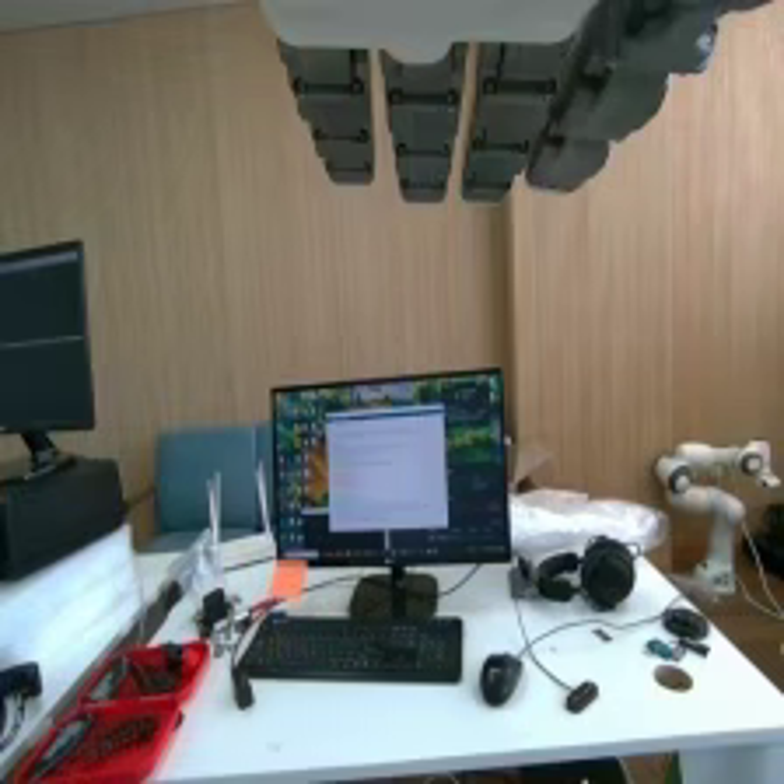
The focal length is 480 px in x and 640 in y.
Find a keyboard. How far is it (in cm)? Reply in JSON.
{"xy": [351, 649], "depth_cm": 95.7}
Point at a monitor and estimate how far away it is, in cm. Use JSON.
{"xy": [390, 470], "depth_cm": 109.9}
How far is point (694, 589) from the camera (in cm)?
244.9
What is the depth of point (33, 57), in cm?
266.1
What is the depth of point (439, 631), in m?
0.984
